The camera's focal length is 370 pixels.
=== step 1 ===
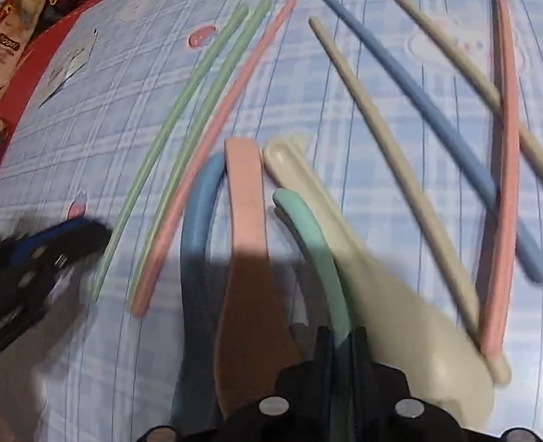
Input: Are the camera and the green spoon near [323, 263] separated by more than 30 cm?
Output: No
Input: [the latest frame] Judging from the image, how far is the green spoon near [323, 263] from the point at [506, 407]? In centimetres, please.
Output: 9.0 cm
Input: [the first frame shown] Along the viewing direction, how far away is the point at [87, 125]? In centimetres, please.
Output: 28.2 cm
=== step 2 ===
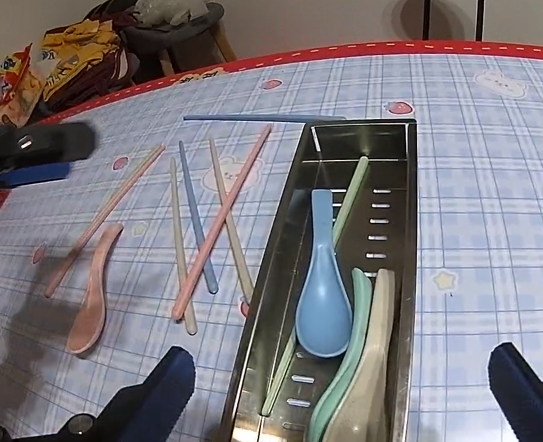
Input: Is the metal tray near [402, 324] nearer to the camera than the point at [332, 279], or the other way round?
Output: The metal tray near [402, 324]
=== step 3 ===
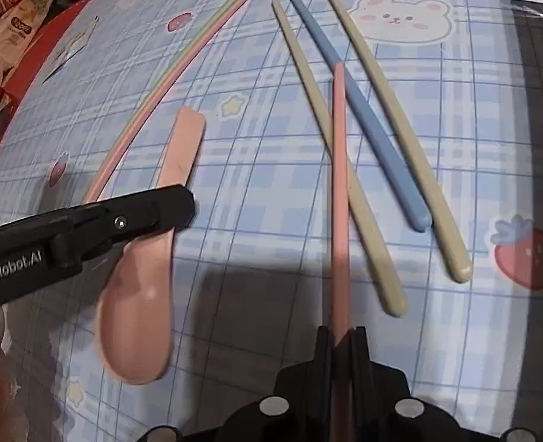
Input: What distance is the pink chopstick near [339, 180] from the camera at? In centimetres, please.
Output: 14.9 cm
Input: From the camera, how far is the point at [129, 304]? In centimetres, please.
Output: 15.4 cm
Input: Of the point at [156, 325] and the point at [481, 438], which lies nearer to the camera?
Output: The point at [481, 438]
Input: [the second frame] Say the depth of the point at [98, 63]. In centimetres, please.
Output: 82.4 cm
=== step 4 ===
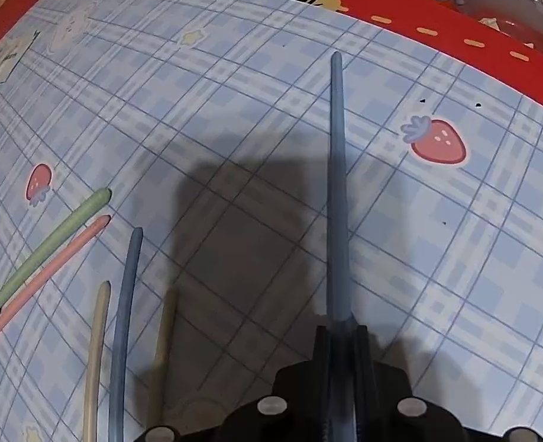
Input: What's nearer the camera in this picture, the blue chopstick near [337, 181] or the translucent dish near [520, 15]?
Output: The blue chopstick
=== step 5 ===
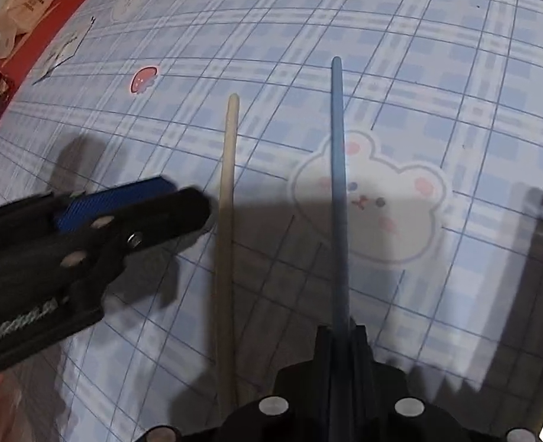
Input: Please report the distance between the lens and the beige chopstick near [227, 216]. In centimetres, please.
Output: 16.7 cm
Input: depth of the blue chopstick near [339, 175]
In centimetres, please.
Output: 15.2 cm
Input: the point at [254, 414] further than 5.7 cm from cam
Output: Yes
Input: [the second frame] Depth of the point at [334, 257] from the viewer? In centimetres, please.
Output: 24.9 cm
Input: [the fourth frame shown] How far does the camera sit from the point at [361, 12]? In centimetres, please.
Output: 19.0 cm
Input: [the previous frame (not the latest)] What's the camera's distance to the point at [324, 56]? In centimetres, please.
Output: 18.0 cm
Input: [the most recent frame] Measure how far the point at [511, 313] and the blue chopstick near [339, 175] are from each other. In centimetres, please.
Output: 8.9 cm
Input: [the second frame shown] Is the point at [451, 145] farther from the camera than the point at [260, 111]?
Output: No
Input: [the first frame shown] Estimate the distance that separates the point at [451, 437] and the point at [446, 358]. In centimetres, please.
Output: 5.1 cm
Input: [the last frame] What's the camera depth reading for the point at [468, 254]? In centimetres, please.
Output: 12.0 cm
